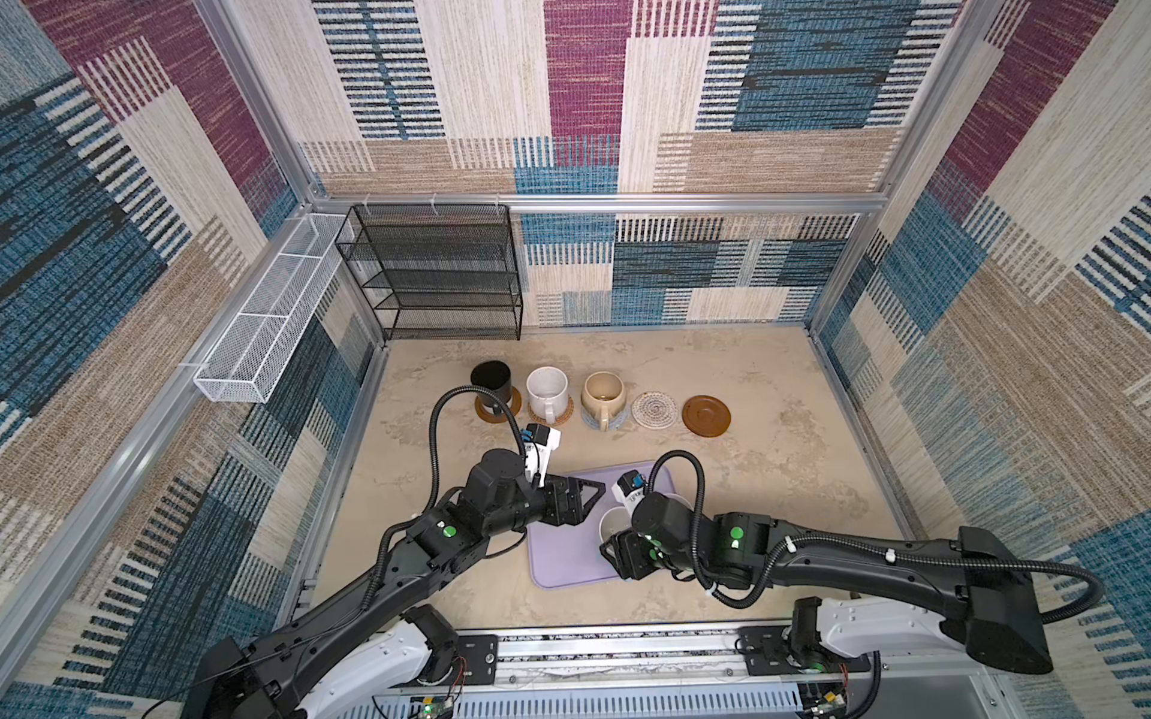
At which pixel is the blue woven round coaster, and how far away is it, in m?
(615, 422), 1.036 m
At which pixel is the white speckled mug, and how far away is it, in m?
(547, 387), 1.039 m
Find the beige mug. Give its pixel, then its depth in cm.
(603, 392), 103.6 cm
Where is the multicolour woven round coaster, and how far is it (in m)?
(652, 410), 1.055 m
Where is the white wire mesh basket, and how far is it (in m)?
(244, 362), 0.714 m
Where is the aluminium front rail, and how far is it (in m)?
(533, 672), 0.741 m
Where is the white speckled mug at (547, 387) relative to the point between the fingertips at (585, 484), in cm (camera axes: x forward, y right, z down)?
28.8, -8.6, -15.0
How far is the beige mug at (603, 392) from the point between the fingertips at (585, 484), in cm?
32.1
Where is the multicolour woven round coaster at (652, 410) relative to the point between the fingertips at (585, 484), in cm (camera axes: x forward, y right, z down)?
30.4, 15.8, -9.8
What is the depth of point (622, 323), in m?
1.26
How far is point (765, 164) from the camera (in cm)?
92.3
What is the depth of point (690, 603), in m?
0.81
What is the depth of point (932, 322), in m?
0.85
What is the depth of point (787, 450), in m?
1.00
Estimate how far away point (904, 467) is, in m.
0.94
